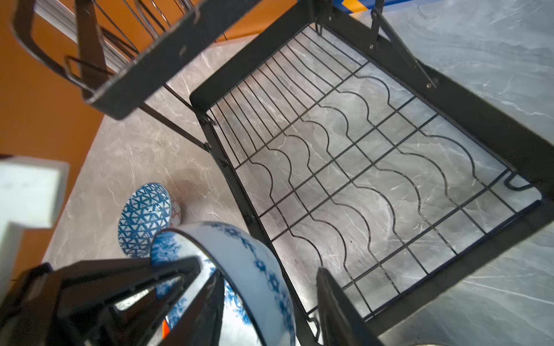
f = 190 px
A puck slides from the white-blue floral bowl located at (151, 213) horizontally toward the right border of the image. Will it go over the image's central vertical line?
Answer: Yes
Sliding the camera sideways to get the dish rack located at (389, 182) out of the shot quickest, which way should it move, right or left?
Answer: Left
